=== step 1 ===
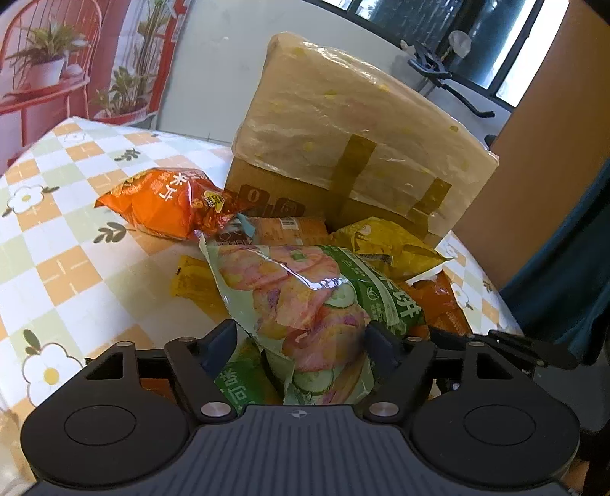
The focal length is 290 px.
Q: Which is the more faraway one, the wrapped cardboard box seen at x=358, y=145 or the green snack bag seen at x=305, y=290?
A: wrapped cardboard box
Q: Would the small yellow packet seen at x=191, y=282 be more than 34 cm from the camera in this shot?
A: nope
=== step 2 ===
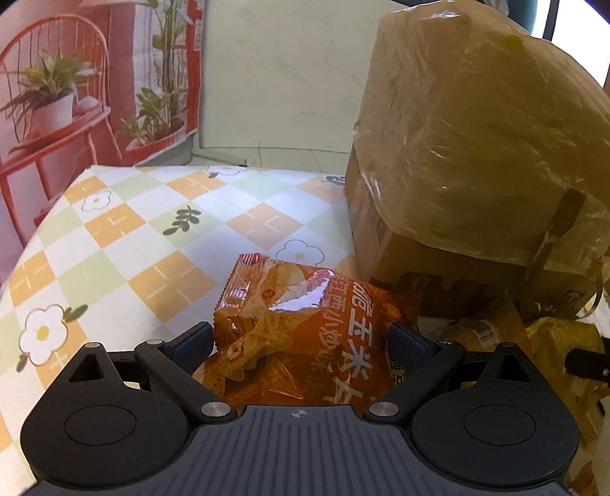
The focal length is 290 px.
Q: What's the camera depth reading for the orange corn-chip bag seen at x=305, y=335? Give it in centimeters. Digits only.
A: 11.5
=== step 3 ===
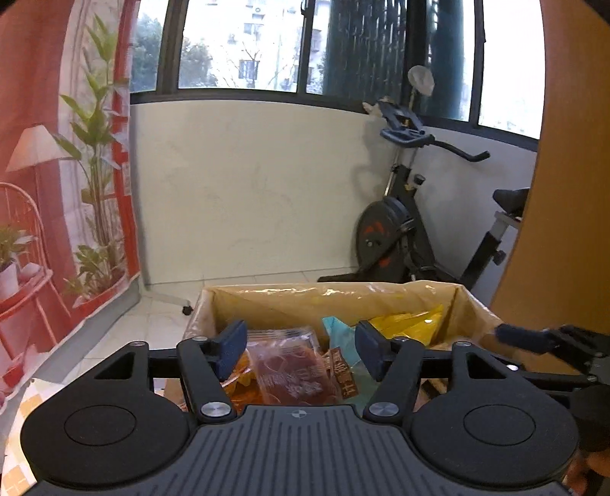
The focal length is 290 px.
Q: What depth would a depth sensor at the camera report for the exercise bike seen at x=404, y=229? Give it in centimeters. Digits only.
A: 123.5
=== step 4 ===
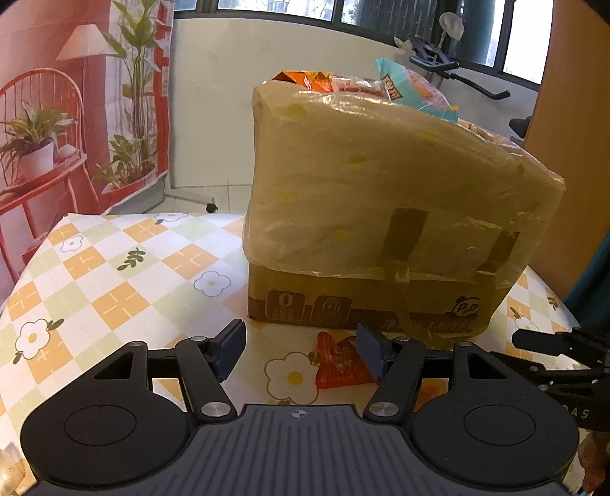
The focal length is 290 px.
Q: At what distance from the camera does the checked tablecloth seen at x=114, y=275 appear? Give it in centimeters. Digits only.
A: 30.2
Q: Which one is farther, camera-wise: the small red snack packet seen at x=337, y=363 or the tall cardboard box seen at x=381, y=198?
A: small red snack packet
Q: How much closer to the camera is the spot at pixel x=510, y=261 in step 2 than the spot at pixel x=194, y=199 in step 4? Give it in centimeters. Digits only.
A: 127.9
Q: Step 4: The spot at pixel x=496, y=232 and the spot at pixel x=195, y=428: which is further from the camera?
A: spot at pixel x=496, y=232
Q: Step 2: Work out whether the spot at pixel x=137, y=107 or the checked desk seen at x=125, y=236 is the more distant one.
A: spot at pixel x=137, y=107
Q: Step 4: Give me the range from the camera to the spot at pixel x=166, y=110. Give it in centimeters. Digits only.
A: 108.4
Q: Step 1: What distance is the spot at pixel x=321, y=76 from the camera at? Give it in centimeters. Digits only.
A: 17.6
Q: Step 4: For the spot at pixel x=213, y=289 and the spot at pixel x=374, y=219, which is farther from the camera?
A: spot at pixel x=213, y=289
